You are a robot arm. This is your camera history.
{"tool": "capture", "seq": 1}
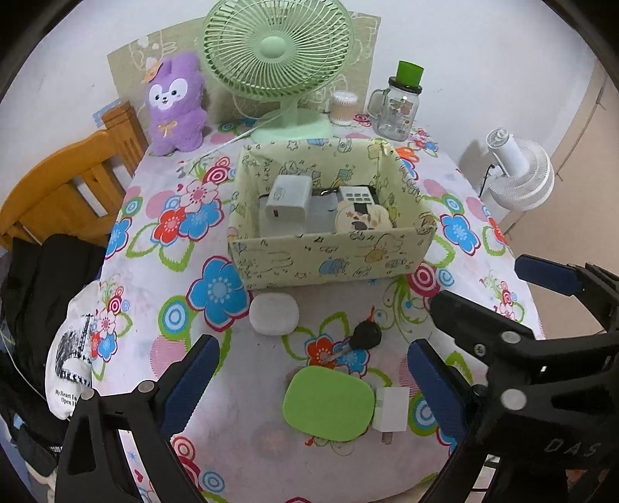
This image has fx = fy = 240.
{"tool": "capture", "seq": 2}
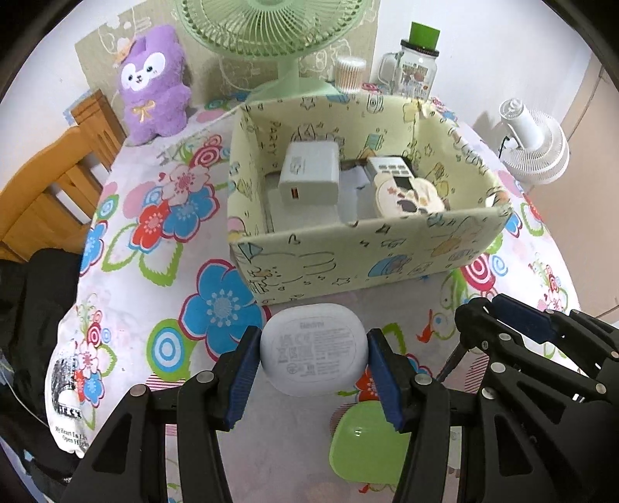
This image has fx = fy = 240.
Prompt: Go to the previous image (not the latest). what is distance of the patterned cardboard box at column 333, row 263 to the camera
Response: 0.229 m

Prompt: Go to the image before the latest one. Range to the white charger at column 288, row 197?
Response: 0.253 m

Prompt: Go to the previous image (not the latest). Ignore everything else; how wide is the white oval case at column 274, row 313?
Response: 0.054 m

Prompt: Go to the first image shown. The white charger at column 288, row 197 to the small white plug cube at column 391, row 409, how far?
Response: 0.241 m

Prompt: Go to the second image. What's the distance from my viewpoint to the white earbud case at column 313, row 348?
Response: 0.102 m

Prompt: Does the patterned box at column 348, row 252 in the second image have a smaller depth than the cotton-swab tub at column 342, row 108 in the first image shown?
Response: Yes

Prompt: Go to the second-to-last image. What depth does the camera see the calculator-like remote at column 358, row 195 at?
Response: 0.314 m

